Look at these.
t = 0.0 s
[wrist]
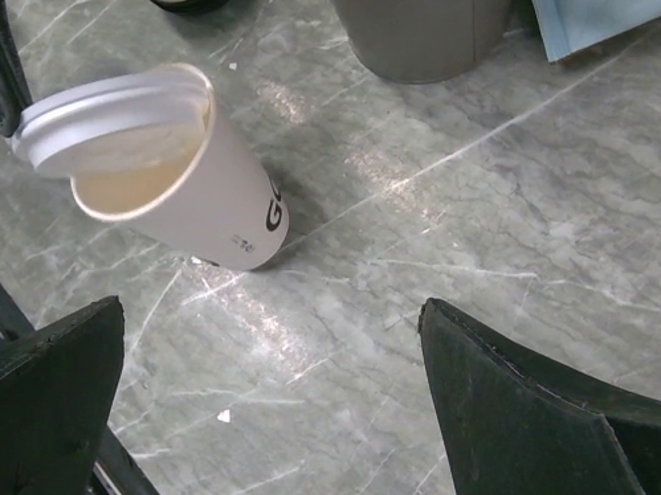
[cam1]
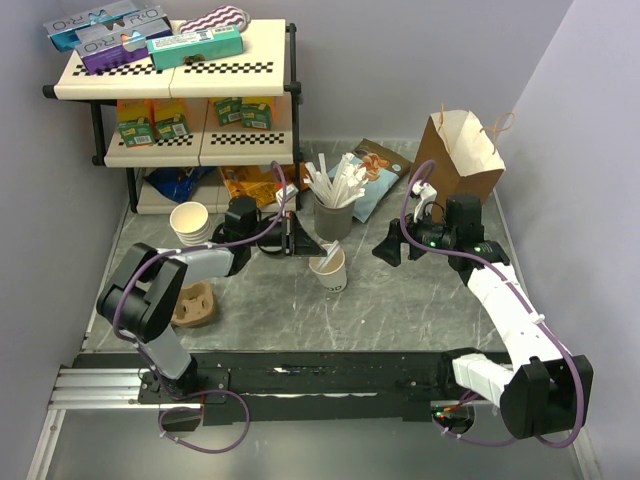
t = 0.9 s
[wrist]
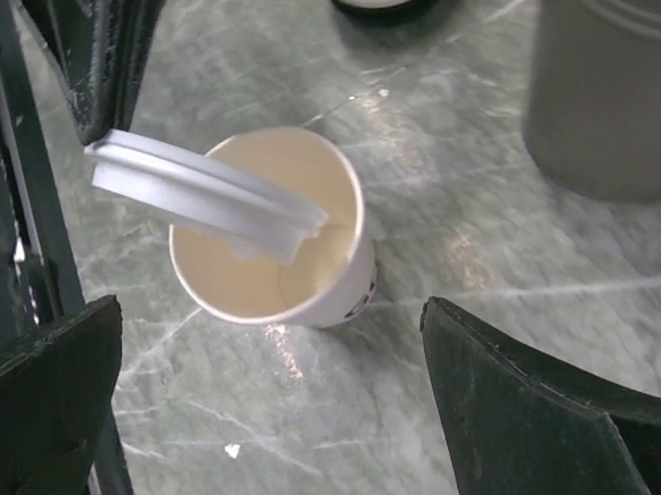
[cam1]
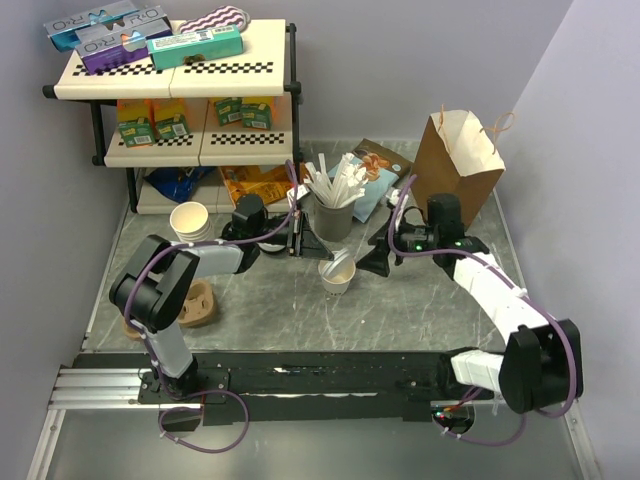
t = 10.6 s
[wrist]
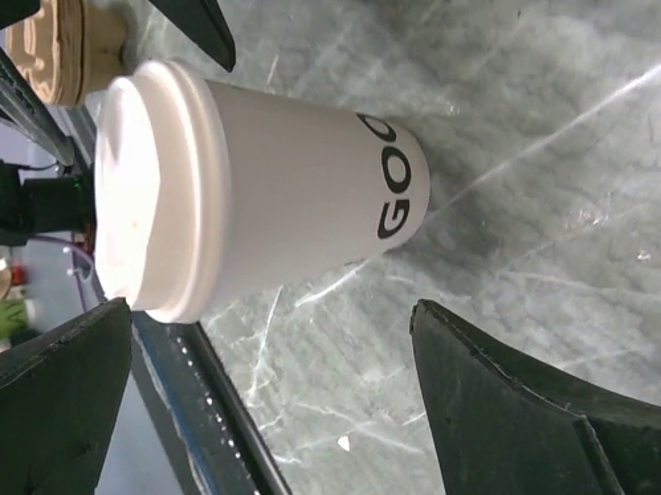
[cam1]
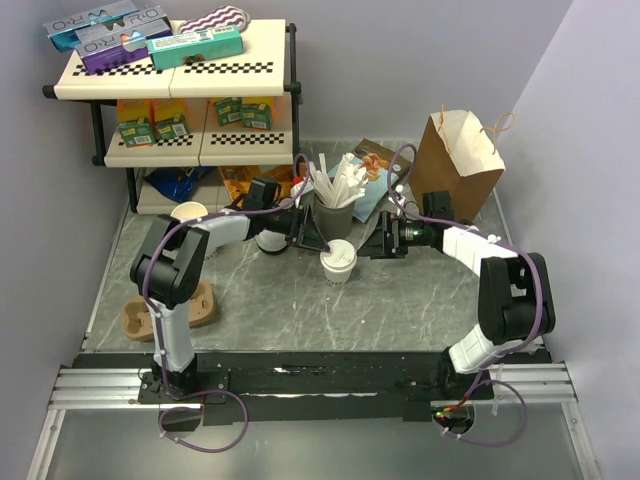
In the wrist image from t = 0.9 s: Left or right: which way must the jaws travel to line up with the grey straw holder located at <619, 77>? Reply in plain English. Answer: Right, as far as I can tell.
